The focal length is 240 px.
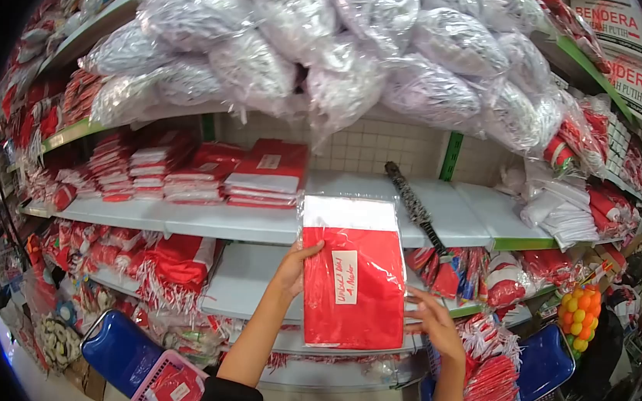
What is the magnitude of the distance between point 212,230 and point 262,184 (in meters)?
0.164

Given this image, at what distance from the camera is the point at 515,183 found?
2.431 ft

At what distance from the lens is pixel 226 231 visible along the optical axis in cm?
51.5

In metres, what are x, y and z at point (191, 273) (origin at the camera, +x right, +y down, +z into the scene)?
(-0.432, 0.234, 0.676)

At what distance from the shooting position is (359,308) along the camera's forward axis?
15.34 inches

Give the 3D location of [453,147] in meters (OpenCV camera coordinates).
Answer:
(0.466, -0.194, 0.735)

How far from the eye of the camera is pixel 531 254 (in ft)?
2.314

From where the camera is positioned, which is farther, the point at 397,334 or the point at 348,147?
the point at 348,147

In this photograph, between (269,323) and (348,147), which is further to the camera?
(348,147)

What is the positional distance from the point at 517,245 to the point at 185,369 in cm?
129.5

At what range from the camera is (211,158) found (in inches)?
26.99

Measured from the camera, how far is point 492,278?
0.710 metres

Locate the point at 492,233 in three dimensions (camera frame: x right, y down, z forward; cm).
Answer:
(48.6, 9.0, 54.0)

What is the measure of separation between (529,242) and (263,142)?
0.959 m

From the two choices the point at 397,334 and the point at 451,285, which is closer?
the point at 397,334

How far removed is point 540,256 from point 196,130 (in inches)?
58.84

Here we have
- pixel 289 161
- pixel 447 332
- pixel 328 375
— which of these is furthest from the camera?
pixel 328 375

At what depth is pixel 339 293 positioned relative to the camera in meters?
0.400

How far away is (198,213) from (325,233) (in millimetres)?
353

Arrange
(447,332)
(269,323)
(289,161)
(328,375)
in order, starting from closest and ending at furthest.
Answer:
(447,332) → (269,323) → (289,161) → (328,375)

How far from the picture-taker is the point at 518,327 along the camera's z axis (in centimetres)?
87.4

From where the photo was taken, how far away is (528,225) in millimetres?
567

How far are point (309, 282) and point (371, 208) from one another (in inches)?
6.89
